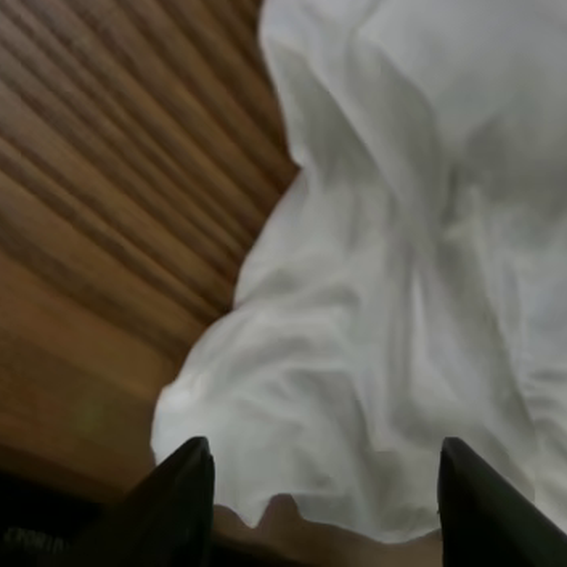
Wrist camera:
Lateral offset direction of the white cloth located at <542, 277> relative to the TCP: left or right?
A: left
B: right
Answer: B
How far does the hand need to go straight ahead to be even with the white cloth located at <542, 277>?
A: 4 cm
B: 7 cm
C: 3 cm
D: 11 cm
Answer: B
